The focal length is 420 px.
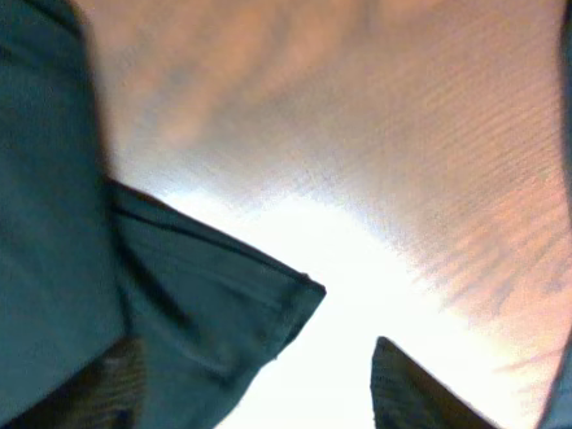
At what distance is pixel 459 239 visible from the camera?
225 mm

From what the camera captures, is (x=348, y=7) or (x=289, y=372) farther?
(x=289, y=372)

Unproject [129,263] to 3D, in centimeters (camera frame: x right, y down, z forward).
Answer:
(-8.1, 2.5, 21.1)

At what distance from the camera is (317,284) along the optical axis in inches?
9.00

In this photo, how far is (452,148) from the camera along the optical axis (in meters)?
0.20

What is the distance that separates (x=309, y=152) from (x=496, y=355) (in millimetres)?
181

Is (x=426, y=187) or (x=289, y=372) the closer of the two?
(x=426, y=187)

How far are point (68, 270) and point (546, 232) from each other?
0.25 meters

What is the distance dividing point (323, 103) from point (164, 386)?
0.19 metres

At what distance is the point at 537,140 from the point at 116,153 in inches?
7.70

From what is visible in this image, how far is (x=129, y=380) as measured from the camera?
3.23 inches

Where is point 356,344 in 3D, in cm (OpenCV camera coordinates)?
(4.1, 7.6, 25.1)

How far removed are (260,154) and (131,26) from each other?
0.07m

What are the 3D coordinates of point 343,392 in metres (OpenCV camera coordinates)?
(0.036, 0.112, 0.268)

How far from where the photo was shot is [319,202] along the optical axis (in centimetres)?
20.7

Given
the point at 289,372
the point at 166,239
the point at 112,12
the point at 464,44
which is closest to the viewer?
the point at 112,12

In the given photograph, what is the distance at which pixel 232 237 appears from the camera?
210mm

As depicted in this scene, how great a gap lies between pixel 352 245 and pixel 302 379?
97mm

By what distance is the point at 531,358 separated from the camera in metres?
0.27

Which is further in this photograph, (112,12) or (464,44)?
(464,44)

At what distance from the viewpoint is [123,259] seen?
0.21 meters

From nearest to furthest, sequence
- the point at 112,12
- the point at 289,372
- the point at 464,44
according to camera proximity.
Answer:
1. the point at 112,12
2. the point at 464,44
3. the point at 289,372

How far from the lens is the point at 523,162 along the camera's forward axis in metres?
0.21
